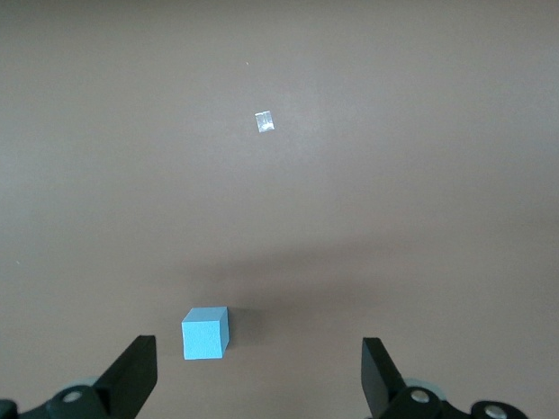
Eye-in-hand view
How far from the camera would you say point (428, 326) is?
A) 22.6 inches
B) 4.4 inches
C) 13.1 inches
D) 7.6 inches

A

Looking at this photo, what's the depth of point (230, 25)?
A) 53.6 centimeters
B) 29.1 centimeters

A

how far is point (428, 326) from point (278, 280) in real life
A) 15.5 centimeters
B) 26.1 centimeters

B

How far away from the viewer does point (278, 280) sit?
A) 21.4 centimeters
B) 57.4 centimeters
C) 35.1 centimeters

B

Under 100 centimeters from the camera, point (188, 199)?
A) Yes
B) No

A

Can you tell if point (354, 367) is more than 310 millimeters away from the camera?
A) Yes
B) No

A

